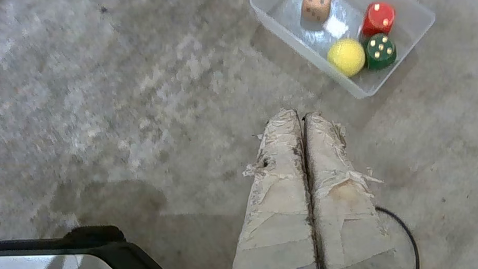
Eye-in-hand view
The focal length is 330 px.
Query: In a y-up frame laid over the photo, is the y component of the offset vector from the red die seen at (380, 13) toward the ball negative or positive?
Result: negative
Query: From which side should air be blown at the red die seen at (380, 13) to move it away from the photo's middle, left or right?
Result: left
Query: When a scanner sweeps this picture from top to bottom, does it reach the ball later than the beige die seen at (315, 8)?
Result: yes
